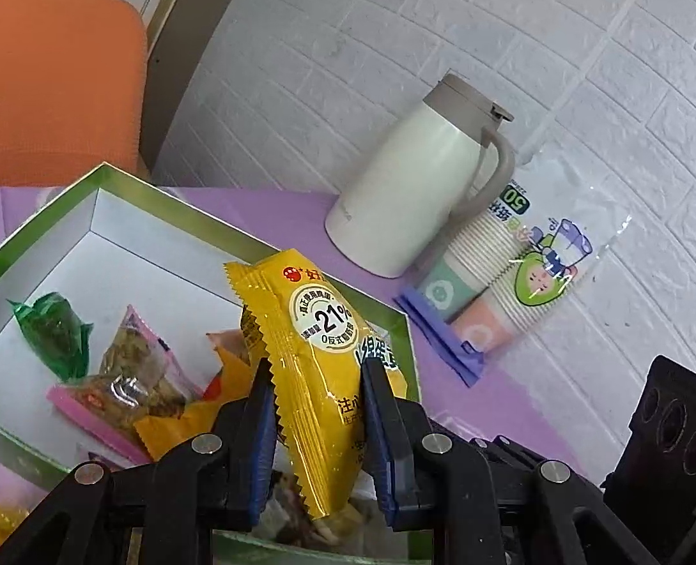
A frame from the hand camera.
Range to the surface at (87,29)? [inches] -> Roughly 15.0 in from the viewpoint.
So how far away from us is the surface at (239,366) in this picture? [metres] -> The camera is 0.220 m from the surface at (239,366).
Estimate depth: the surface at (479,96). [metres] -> Maybe 0.385 m.
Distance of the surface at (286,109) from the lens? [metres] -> Depth: 0.687 m.
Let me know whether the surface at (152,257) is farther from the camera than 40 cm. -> nope
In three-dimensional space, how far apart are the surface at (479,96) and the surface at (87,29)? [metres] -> Around 0.539 m, point to point.
